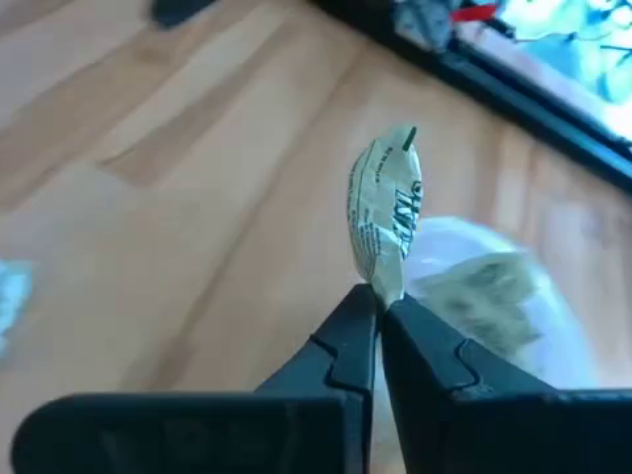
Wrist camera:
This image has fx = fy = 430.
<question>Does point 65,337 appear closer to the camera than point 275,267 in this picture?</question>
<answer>Yes</answer>
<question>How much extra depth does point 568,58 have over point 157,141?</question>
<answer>Approx. 250.3cm</answer>
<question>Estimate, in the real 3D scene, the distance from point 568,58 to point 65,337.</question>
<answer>Approx. 339.4cm</answer>
